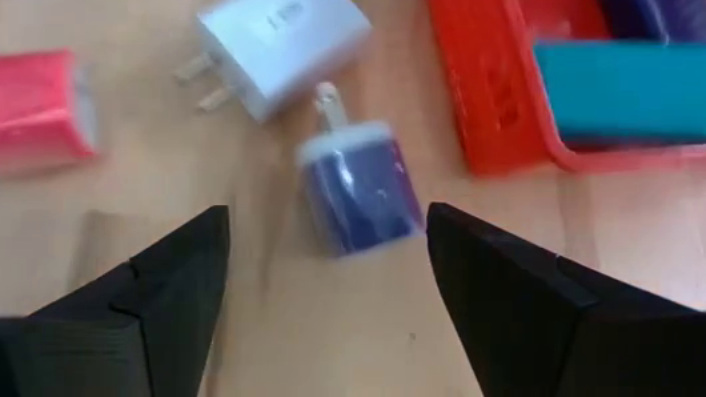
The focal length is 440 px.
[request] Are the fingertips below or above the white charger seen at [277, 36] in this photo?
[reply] Below.
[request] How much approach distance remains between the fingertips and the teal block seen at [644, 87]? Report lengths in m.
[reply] Around 0.048 meters.
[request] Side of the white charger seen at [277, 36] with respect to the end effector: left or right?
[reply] Left.
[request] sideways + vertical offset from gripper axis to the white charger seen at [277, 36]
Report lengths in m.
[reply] 0.016 meters left, then 0.042 meters up.
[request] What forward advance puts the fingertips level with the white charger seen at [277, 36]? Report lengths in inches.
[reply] Around 1.9 inches.
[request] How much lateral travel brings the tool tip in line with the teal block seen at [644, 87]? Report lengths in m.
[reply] 0.106 meters right.
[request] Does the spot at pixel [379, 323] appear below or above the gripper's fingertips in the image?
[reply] Below.
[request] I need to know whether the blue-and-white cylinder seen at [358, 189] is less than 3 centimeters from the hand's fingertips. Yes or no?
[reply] Yes.
